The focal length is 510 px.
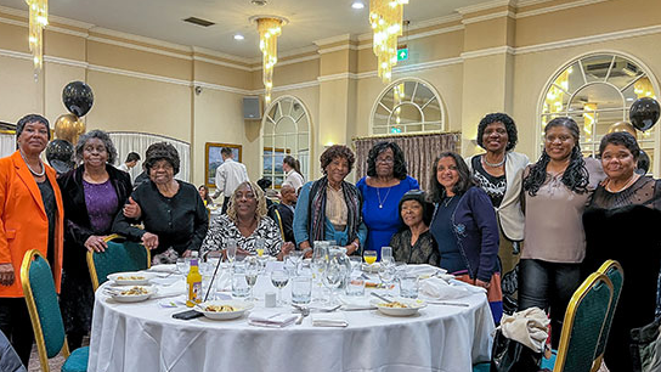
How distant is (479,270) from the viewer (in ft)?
10.0

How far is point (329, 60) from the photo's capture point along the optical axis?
34.3 feet

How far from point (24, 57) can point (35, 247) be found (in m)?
7.54

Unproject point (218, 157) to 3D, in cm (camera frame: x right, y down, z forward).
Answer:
(-261, -66, 1173)

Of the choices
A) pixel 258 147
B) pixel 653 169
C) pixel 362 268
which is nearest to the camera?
pixel 362 268

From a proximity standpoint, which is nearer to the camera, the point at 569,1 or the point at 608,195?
the point at 608,195

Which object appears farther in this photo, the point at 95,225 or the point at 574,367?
the point at 95,225

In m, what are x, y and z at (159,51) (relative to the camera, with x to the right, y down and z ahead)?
(-3.67, -2.88, 10.89)

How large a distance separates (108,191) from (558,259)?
9.63 ft

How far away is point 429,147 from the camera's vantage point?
912cm

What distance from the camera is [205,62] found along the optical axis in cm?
1153

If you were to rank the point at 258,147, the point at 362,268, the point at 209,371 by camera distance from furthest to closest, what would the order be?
1. the point at 258,147
2. the point at 362,268
3. the point at 209,371

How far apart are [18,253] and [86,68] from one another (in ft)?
25.8

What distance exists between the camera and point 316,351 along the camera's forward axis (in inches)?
71.4

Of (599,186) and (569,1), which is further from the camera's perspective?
(569,1)

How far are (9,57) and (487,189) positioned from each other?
8.83 metres

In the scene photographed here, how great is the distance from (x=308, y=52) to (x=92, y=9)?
14.3 ft

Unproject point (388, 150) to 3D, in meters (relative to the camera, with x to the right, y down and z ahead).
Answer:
(0.42, -0.26, 3.75)

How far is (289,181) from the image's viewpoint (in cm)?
884

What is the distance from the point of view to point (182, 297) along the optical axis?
226 cm

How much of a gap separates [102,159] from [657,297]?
344cm

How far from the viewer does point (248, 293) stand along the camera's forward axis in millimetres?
2268

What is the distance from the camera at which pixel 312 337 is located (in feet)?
5.96
